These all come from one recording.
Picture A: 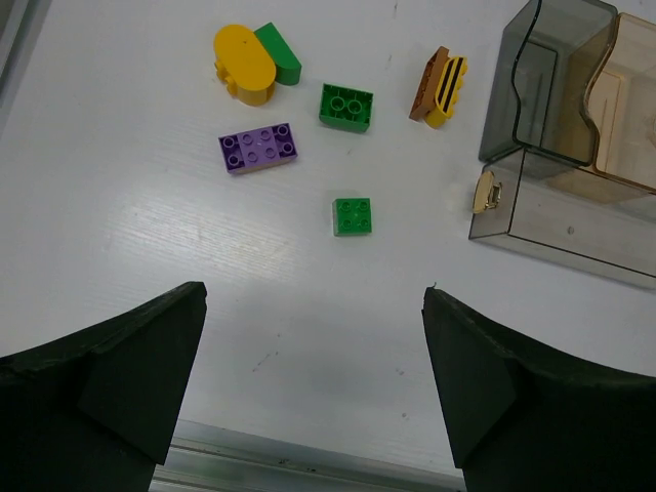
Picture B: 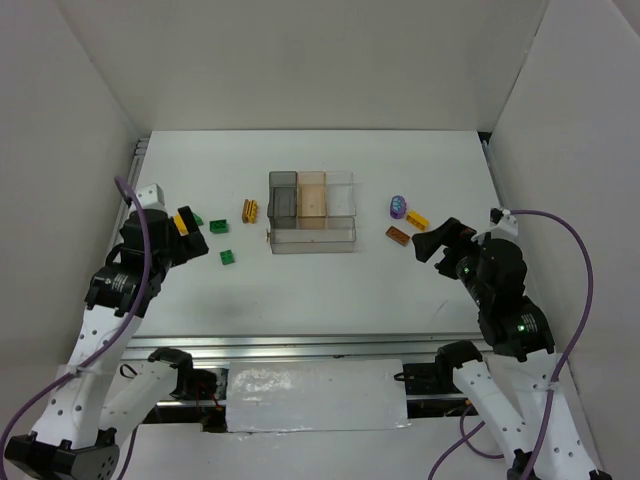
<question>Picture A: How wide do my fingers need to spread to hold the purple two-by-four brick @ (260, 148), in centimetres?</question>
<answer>3.4 centimetres</answer>
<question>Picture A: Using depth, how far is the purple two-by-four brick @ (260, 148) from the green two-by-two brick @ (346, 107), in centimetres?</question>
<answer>8.8 centimetres</answer>
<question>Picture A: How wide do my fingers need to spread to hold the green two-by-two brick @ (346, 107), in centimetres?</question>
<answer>4.8 centimetres</answer>
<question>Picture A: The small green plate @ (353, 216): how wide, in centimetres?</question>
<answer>3.5 centimetres</answer>
